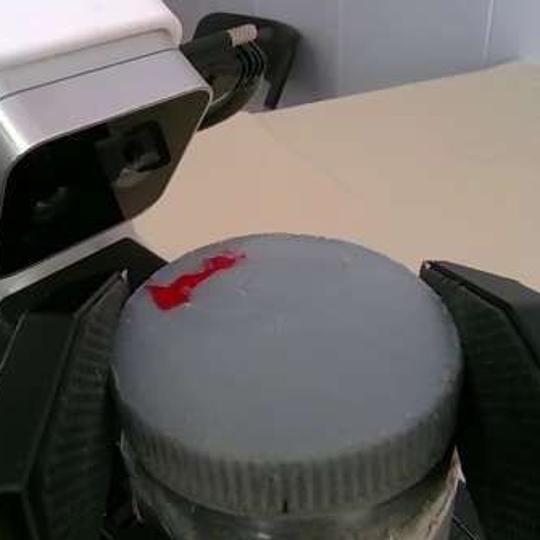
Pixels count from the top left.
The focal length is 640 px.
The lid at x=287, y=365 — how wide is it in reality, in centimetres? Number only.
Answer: 4.4
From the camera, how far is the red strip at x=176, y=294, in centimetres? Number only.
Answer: 9.5
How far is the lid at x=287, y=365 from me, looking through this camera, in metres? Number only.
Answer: 0.079
